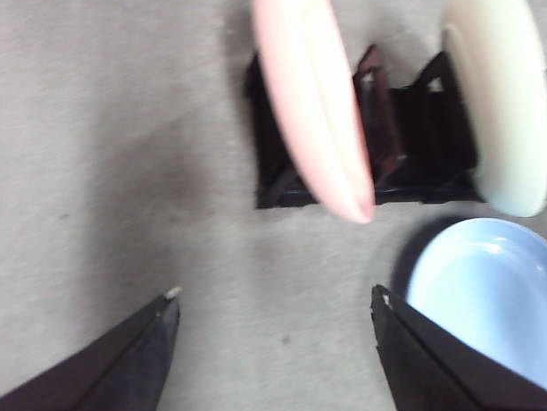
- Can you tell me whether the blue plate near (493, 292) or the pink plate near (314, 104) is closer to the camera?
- The pink plate
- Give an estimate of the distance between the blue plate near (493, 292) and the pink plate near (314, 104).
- About 26.8 centimeters
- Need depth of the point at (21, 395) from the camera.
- About 7.3 centimeters
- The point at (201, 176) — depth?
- About 32.6 centimeters
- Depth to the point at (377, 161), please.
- About 33.1 centimeters
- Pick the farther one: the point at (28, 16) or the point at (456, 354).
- The point at (28, 16)
